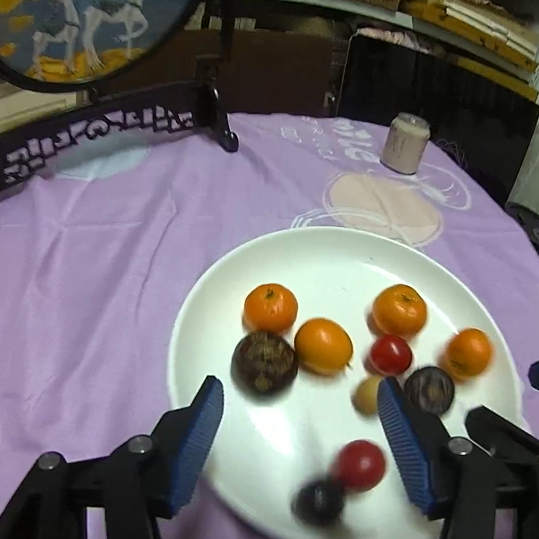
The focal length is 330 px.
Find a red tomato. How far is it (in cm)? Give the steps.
Position in the image: (389, 352)
Edges: (376, 369), (405, 341)
Apparent size = sqrt((405 - 376)^2 + (369 - 341)^2) = 40 px
Real size: about 2.8 cm
Depth = focal length * real size / apparent size = 330 * 2.8 / 40 = 23.1 cm
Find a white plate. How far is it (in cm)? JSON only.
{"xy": [270, 448], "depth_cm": 18.4}
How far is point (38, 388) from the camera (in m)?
0.172
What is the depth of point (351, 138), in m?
0.543
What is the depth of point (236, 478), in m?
0.153
